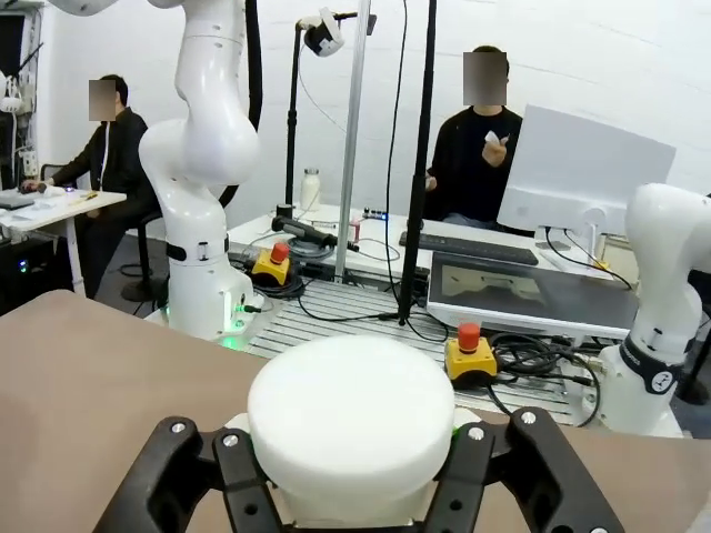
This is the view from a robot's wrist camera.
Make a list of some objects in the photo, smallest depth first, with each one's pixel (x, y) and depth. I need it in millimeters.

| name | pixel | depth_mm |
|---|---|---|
| white monitor | [568, 171] | 1023 |
| black keyboard | [482, 250] | 1146 |
| white plastic bottle | [310, 192] | 1462 |
| black chair | [147, 288] | 2558 |
| black chair | [47, 171] | 3003 |

